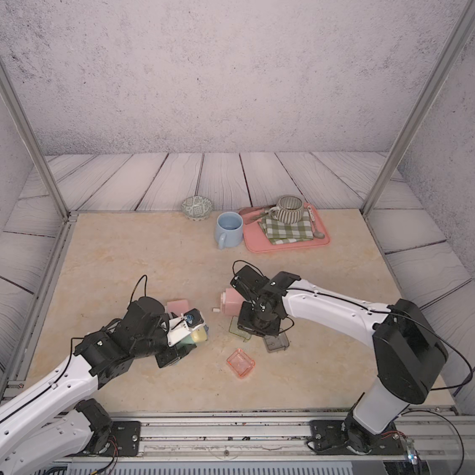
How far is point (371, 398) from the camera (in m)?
0.58
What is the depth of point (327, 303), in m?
0.55
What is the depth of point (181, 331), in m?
0.66
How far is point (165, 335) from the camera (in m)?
0.67
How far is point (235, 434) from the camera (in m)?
0.76
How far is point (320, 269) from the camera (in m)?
1.06
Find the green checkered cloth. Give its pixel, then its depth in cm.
(277, 232), 114.7 cm
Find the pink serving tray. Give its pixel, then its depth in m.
(254, 240), 1.140 m
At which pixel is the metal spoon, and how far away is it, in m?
(318, 235), 1.144 m
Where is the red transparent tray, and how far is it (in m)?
(238, 360), 0.870 m
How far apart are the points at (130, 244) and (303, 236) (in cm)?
62.0
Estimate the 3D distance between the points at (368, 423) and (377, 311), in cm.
28.0
